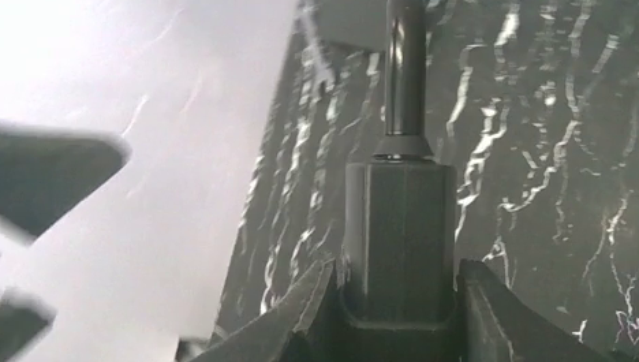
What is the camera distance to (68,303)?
73.7cm

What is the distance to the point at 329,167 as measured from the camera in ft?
2.054

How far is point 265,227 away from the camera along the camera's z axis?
0.712 m

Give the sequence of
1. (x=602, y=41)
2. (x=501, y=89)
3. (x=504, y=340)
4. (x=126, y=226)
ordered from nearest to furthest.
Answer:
(x=504, y=340), (x=602, y=41), (x=501, y=89), (x=126, y=226)

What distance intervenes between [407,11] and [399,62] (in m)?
0.012

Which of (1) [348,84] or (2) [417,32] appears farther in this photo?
(1) [348,84]

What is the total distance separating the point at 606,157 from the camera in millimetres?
354

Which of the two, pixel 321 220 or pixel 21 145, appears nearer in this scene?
pixel 21 145

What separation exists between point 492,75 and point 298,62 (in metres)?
0.339

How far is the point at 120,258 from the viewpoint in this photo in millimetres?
763

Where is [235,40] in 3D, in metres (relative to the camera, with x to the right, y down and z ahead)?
(-0.107, -0.185, 0.811)

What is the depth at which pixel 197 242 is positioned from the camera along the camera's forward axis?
808 mm

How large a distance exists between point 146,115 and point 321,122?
23.4cm

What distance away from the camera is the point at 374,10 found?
1.918 ft

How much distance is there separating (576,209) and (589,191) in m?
0.014

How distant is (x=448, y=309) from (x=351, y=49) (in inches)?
21.83

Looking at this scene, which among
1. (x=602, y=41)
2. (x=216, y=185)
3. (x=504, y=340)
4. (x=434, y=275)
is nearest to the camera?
(x=504, y=340)

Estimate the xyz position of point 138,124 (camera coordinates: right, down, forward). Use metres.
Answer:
(-0.216, -0.067, 0.760)

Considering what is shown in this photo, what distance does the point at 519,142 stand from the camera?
1.373ft

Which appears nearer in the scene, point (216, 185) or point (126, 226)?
point (126, 226)

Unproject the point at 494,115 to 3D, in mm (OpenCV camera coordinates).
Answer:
(136, -51, 447)

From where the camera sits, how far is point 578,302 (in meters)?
0.346

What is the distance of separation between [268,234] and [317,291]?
58.8 cm
